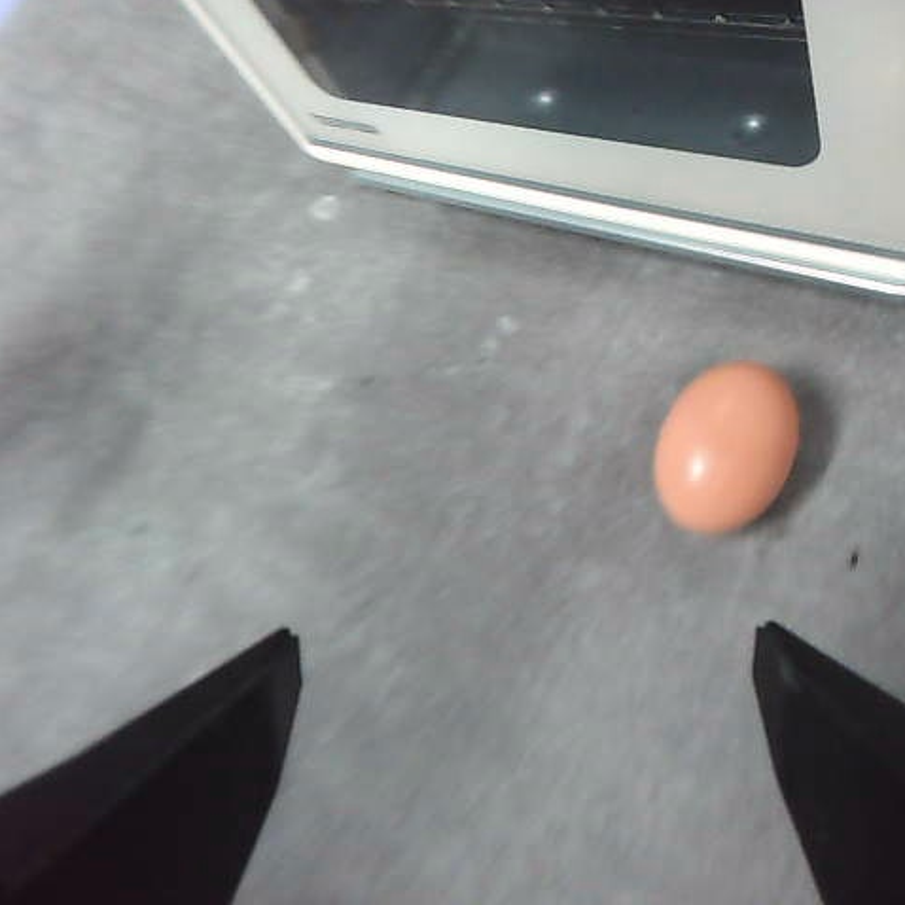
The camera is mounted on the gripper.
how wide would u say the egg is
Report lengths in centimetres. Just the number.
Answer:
4.4
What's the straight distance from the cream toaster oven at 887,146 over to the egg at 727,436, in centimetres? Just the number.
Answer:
9.2
